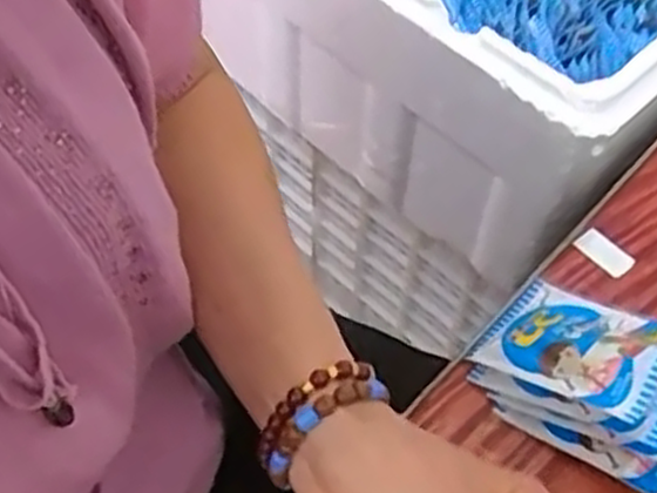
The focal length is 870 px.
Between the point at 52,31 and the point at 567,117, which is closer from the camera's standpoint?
the point at 52,31

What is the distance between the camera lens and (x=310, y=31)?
0.68m

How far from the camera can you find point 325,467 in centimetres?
33.8

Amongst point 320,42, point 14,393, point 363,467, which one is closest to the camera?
point 14,393

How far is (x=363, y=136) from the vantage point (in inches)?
28.24

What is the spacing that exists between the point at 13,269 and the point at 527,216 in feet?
1.40

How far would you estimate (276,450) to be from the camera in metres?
0.35

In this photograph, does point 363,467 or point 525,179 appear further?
point 525,179

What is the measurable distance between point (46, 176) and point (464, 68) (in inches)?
14.27

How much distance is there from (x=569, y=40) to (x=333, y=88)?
200 millimetres

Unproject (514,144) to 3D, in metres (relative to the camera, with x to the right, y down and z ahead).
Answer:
(0.122, -0.066, 0.576)

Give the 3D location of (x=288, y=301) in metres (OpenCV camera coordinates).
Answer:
(-0.018, 0.024, 0.383)

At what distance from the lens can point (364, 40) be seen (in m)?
0.63

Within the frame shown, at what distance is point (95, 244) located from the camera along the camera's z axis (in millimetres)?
290

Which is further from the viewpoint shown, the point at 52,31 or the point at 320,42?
the point at 320,42

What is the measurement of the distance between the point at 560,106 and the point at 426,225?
22.3cm

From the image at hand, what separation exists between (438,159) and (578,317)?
0.22 m

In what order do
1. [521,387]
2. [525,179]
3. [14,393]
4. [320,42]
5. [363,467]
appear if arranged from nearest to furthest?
[14,393]
[363,467]
[521,387]
[525,179]
[320,42]

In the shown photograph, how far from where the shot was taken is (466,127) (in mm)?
607

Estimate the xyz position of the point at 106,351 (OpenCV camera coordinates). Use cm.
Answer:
(-8.7, 4.1, 34.0)

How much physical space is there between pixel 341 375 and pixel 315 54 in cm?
39.6

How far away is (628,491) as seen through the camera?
0.43 metres

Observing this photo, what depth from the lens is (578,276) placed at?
1.676 ft
